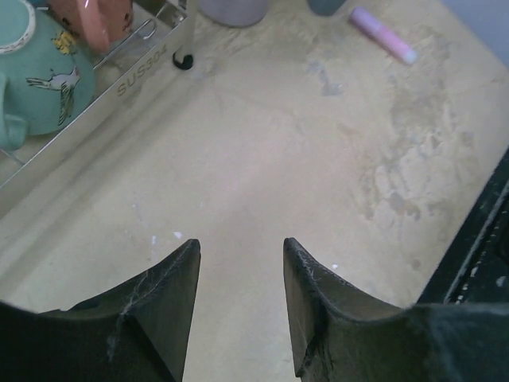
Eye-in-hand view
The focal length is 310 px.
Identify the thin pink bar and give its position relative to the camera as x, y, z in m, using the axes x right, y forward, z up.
(0.151, 0.448, 0.257)
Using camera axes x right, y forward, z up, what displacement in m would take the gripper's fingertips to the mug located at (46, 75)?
(-0.136, 0.060, 0.106)
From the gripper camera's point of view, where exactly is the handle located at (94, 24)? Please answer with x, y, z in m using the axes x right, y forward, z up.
(-0.120, 0.223, 0.123)
